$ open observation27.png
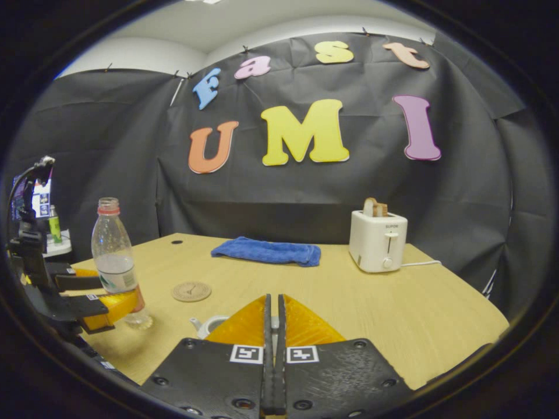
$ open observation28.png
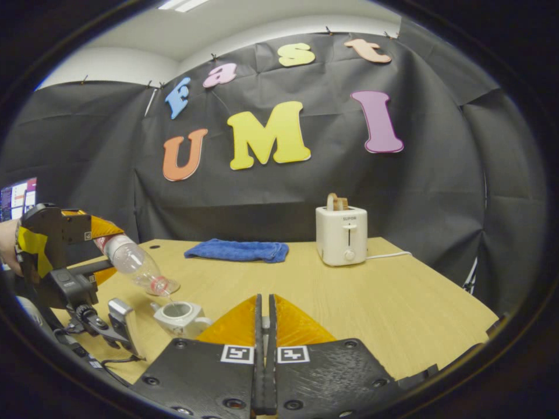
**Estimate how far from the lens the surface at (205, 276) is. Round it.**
Approximately 17 inches.

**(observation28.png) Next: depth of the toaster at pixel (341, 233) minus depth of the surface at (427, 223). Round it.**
Approximately -3 inches.

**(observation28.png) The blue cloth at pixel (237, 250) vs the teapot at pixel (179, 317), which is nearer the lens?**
The teapot.

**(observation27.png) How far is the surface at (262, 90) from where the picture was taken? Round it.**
Approximately 31 inches.

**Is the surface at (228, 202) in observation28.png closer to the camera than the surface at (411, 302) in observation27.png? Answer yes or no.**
No.

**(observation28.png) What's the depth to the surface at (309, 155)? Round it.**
Approximately 27 inches.

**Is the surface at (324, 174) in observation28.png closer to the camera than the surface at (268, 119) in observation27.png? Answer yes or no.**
Yes.

